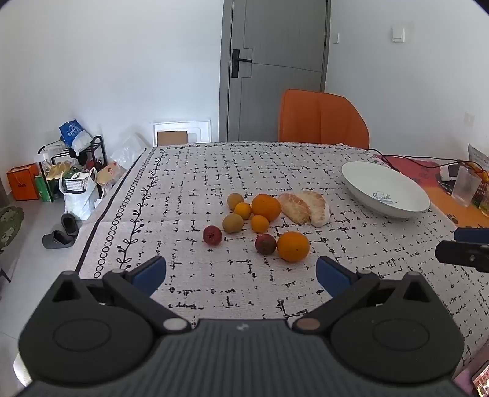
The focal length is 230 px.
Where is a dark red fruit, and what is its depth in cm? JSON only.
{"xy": [213, 236], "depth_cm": 28.0}
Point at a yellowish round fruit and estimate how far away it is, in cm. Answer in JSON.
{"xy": [233, 222], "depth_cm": 30.1}
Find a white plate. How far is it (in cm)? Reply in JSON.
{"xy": [382, 189], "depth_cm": 43.4}
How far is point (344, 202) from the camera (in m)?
0.387
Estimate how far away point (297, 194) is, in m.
0.390
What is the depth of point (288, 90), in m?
0.842
